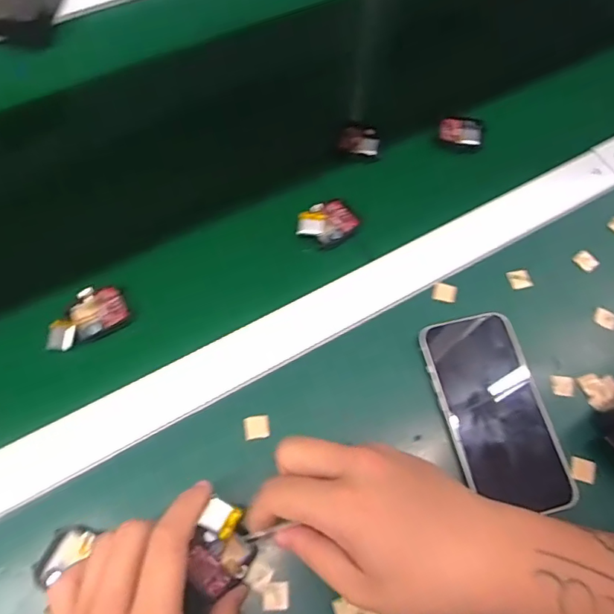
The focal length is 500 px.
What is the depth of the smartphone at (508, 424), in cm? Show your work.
Opposite edges: (466, 317), (539, 513)
Actual span across the view ~ 15.1 cm
Apparent span = sqrt((539 - 466)**2 + (513 - 317)**2) = 209 px
Distance from the camera = focal length * actual span / apparent span = 500 * 15.1 / 209 = 36.1 cm
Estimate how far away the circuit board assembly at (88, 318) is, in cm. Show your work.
Opposite edges: (45, 345), (130, 310)
Actual span across the view ~ 6.9 cm
Apparent span = sqrt((130 - 45)**2 + (345 - 310)**2) = 92 px
Distance from the camera = focal length * actual span / apparent span = 500 * 6.9 / 92 = 37.5 cm
